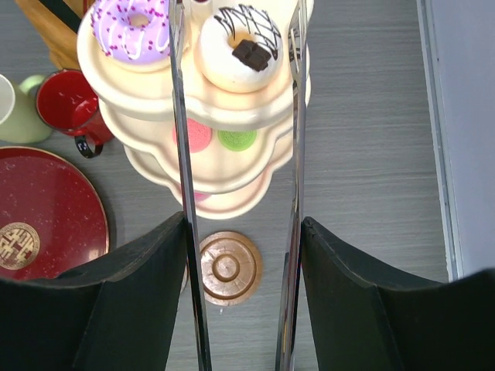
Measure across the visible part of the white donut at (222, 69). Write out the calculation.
True span ~ 6.1 cm
Edge pixels: (199, 51), (282, 46)
Span in pixels = sqrt((282 - 199)**2 + (51 - 46)**2) = 83 px
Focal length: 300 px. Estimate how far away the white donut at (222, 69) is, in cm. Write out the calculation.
Depth = focal length * true span / span in pixels = 300 * 6.1 / 83 = 22.0 cm
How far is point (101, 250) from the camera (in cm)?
45.9
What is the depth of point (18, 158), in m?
0.476
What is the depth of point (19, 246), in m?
0.457
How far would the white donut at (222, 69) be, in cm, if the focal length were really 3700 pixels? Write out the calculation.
Depth = focal length * true span / span in pixels = 3700 * 6.1 / 83 = 271.9 cm
